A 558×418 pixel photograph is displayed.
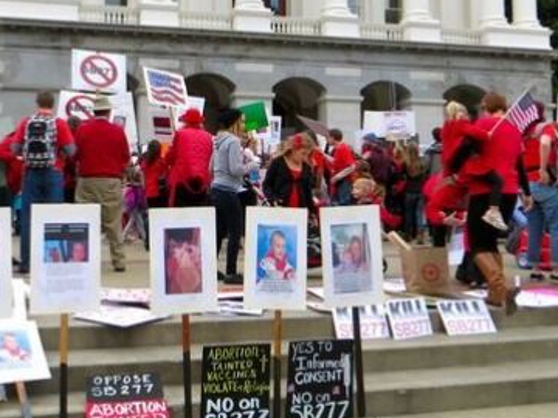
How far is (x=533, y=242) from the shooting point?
8638 millimetres

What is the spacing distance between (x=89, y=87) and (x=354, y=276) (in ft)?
29.3

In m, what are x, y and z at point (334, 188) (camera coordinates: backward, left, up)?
(-11.96, -0.94, 0.37)

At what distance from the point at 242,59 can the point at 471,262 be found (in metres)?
18.2

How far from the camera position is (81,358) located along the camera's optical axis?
5241 millimetres

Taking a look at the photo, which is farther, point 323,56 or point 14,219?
point 323,56

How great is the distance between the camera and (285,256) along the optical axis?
16.0 ft

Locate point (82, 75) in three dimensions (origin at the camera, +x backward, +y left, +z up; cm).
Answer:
(-1239, 363, 248)

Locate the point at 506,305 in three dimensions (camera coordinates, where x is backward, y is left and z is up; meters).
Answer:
(-6.64, -2.10, -0.89)

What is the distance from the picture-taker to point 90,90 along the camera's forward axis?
12.7m

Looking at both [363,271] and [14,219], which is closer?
[363,271]

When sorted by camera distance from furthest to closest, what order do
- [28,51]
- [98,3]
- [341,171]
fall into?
1. [98,3]
2. [28,51]
3. [341,171]

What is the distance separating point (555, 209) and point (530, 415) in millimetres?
3529

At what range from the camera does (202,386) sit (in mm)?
4780

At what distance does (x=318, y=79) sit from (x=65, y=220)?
72.3 feet

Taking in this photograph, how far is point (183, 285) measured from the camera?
466 centimetres

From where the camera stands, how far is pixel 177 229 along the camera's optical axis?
4.66m

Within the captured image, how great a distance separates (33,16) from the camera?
2234cm

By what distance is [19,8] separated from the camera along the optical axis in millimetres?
22224

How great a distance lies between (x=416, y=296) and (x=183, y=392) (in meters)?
3.06

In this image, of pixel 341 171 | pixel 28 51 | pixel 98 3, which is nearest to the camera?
pixel 341 171

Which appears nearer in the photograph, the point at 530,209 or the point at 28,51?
the point at 530,209

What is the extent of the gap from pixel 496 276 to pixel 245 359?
2.92 m
